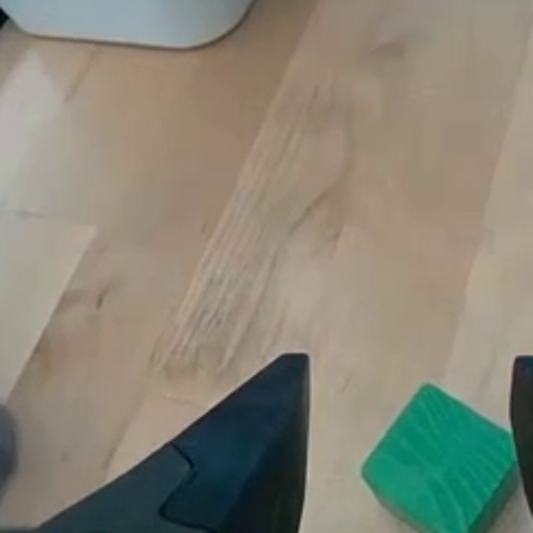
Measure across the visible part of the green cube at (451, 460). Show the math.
Actual size ≈ 3.1 cm
Opposite edges: (406, 521), (484, 417)
Apparent size = √((484 − 406)² + (521 − 417)²) = 130 px
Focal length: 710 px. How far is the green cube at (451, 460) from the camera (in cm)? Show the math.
Depth = focal length × actual size / apparent size = 710 × 3.1 / 130 = 16.9 cm
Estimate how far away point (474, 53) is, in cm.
27.9
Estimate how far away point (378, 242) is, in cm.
24.3
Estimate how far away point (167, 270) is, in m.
0.254
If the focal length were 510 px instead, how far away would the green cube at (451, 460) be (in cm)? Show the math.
Depth = focal length × actual size / apparent size = 510 × 3.1 / 130 = 12.2 cm
